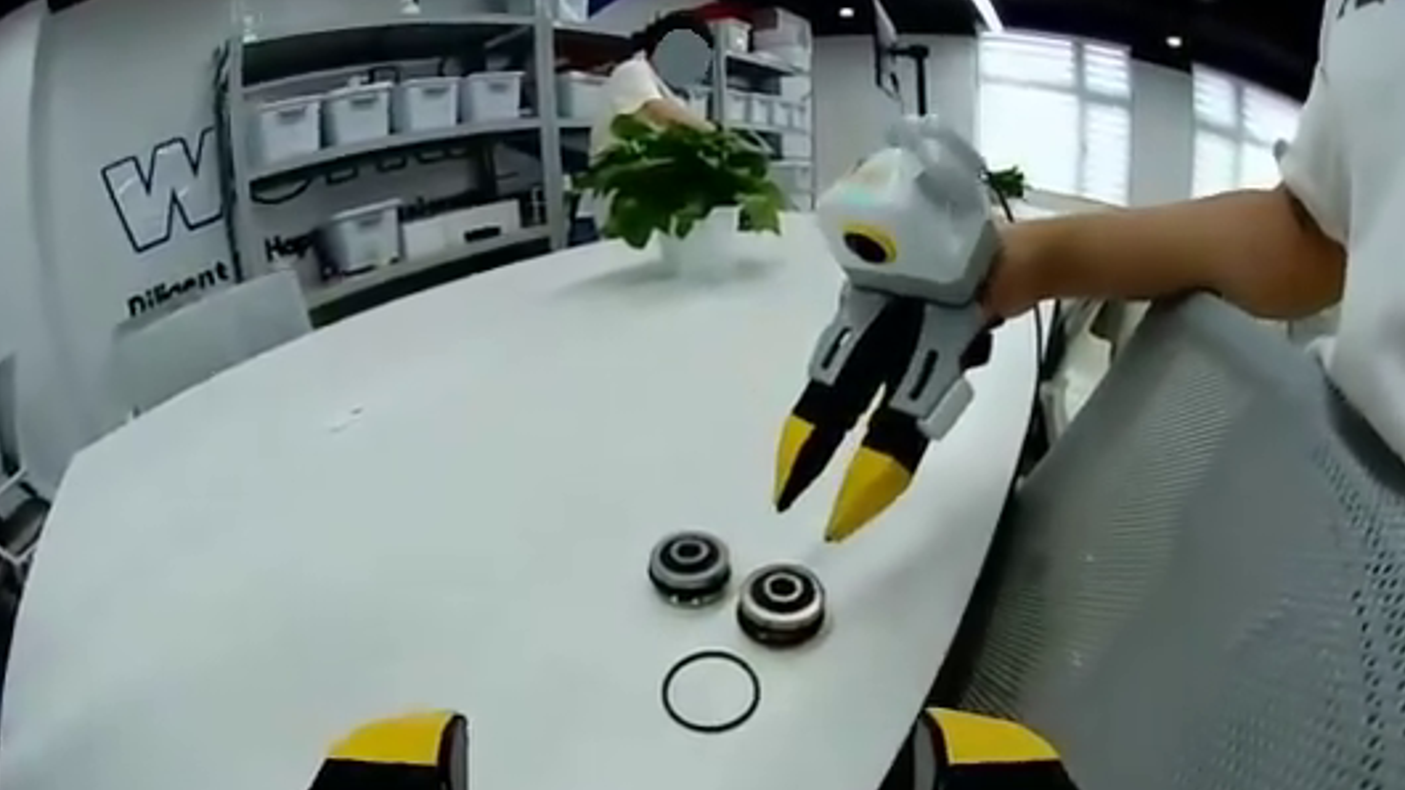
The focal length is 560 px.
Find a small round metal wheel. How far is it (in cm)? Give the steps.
Position in the image: (687, 560)
Edge pixels: (650, 568), (730, 568)
Size in pixels = 730 − 650 = 80 px
Actual size ≈ 4.0 cm
Depth = focal length × actual size / size in pixels = 560 × 4.0 / 80 = 28.0 cm
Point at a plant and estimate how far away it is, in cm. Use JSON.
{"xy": [664, 176], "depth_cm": 84.2}
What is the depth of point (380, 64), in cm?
182.4
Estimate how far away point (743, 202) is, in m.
0.873
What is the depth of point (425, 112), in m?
1.714
